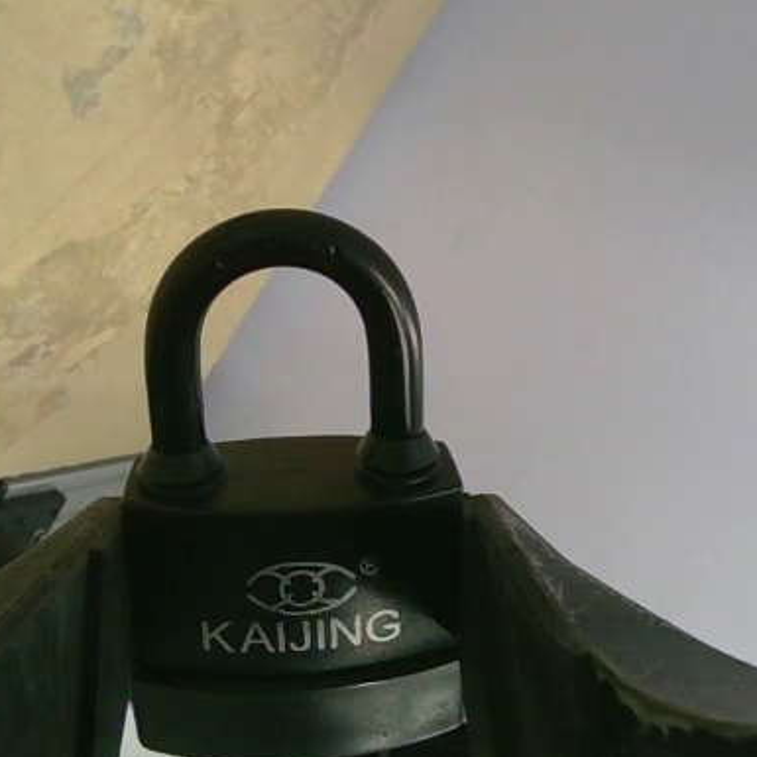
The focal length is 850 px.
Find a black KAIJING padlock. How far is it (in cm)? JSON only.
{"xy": [288, 531], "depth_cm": 12.2}
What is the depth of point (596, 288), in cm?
71.5
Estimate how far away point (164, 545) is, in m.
0.125
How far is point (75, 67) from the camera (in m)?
0.385
